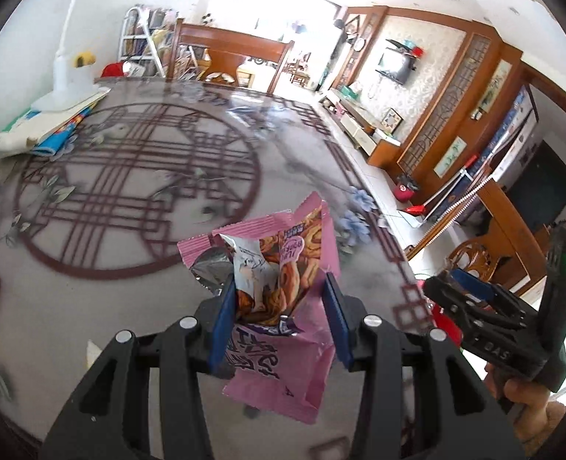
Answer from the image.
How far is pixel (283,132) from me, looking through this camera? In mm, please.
483 mm
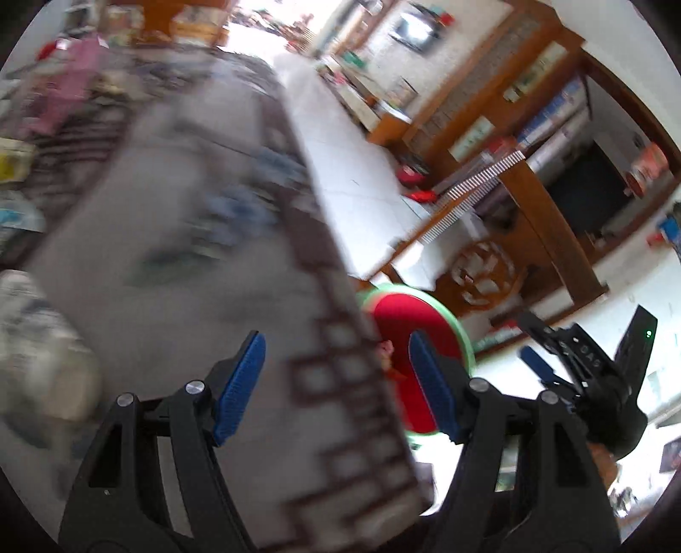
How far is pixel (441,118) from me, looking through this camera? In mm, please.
2035 mm
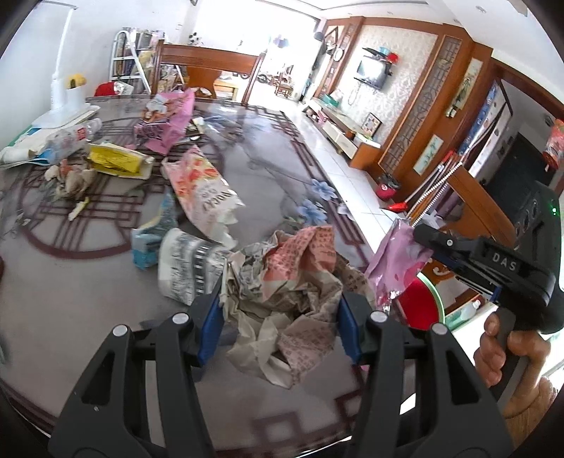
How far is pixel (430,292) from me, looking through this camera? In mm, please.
437 mm
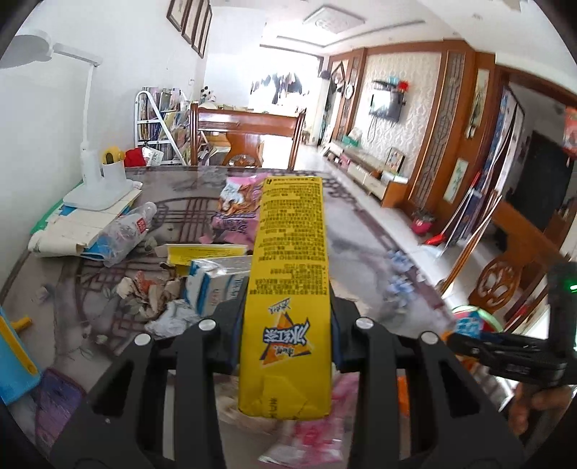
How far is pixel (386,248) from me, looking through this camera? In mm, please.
464 mm
